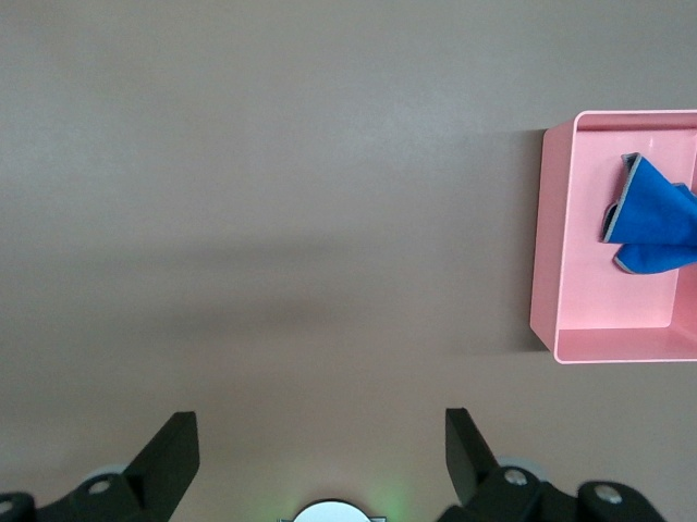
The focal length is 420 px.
[request] Find the distance between pixel <63, 86> and pixel <581, 356>. Measure in inches. Just the number.
[reply] 31.6
[request] In this picture, how far from the camera is pixel <223, 418>? Measure in inches. Just the number.
[reply] 26.9
[request] How far does pixel <628, 86> lie from the point of view of this shot? Measure in inches. Just the number.
[reply] 22.8
[request] Taking depth into account, what's the distance between pixel <223, 418> and pixel <628, 86>? Measure in inches. Just the number.
[reply] 30.8
